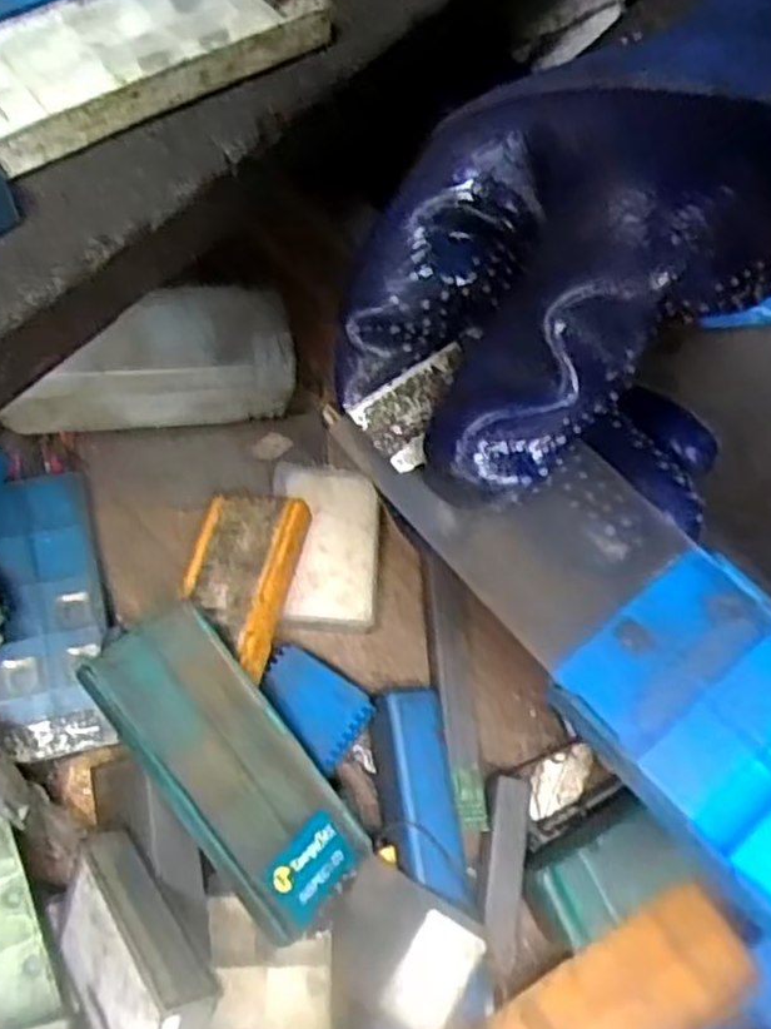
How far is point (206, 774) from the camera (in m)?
0.274
